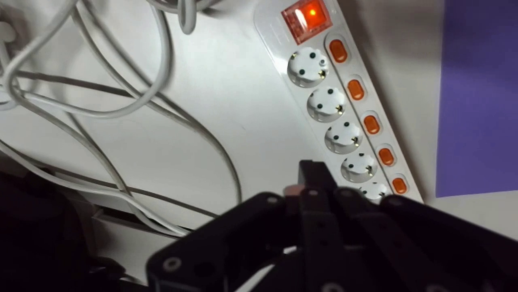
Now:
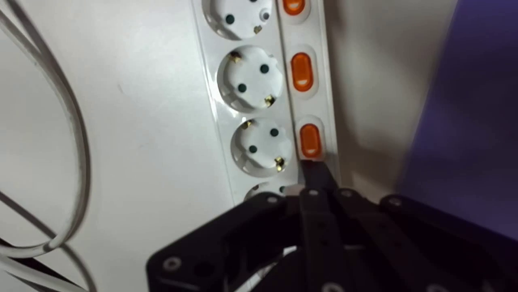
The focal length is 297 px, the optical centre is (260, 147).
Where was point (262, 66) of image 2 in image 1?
[329, 90]
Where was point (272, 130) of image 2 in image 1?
[345, 123]
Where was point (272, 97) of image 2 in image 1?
[340, 105]
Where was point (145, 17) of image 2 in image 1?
[246, 82]
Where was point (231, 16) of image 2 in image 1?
[302, 70]
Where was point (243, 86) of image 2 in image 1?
[320, 104]
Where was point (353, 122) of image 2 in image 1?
[394, 98]
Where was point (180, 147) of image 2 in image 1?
[288, 147]
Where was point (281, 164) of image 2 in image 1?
[357, 141]
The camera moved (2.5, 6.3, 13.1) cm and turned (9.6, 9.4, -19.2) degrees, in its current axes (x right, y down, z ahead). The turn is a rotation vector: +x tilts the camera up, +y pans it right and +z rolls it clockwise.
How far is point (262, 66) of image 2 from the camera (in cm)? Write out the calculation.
In image 1: (329, 90)
Lens distortion: small
Corrected for the turn = (329, 90) rotated by (-9.6, -9.4, 19.2) degrees = (285, 157)
Disparity in y = 157 - 66 = 91 px
Pixels from centre = 157 - 147 = 10 px
Depth = (focal length · move down - pixels from centre · move ahead) / disparity = (297 · 6.3 - 10 · 13.1) / 91 = (1871.1 - 131) / 91 = 1740.1 / 91 = 19.1 cm
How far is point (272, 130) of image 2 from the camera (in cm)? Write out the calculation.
In image 1: (345, 123)
Lens distortion: small
Corrected for the turn = (345, 123) rotated by (-9.6, -9.4, 19.2) degrees = (290, 193)
Disparity in y = 193 - 130 = 63 px
Pixels from centre = 193 - 147 = 46 px
Depth = (focal length · move down - pixels from centre · move ahead) / disparity = (297 · 6.3 - 46 · 13.1) / 63 = (1871.1 - 602.6) / 63 = 1268.5 / 63 = 20.1 cm
